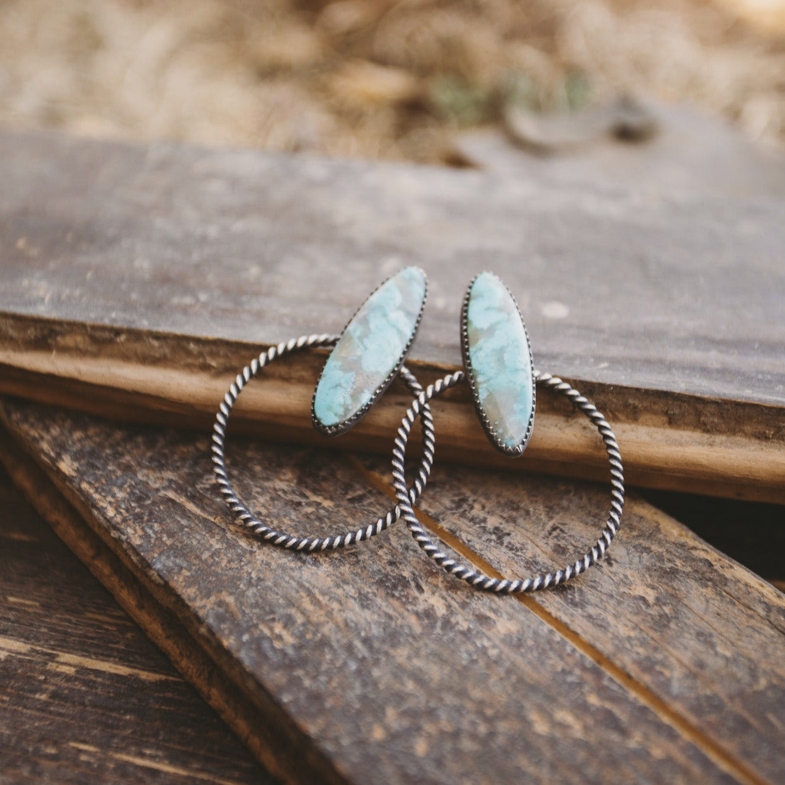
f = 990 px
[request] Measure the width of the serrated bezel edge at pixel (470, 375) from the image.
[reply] 1.2 cm, roughly.
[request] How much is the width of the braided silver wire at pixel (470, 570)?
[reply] Maybe 3.9 cm.
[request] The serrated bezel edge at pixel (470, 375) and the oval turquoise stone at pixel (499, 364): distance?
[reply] approx 0.5 cm
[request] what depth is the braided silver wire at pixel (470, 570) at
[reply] Looks like 16.3 cm.
